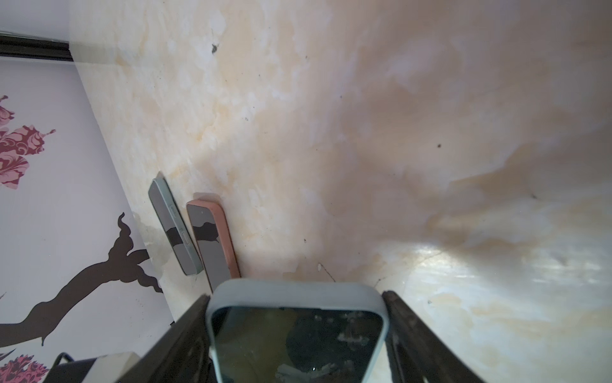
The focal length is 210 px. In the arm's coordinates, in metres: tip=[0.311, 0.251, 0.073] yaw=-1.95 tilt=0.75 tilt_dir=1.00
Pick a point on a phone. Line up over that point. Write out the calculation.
Phone: at (160, 194)
Where the gripper would land: (356, 243)
Gap right in the picture ≈ -0.297 m
Gap up in the picture ≈ -0.043 m (measured parallel to the ground, though from here the point appears above the landing spot)
Picture right, in the arm's axes = (cos(yaw), sin(yaw)) = (cos(-1.95), sin(-1.95)) = (-0.370, -0.929)
Picture up, in the arm's axes = (-sin(yaw), cos(yaw)) = (0.929, -0.370)
Move = gap right · picture right + gap up · picture up = -0.297 · (-0.370, -0.929) + (-0.043) · (0.929, -0.370) = (0.070, 0.292) m
Target = tip + move = (0.311, 0.251) + (0.070, 0.292) = (0.381, 0.543) m
Length of the move = √(0.070² + 0.292²) = 0.300 m
Lined up already (within 0.02 m)? 0.300 ≥ 0.02, so no
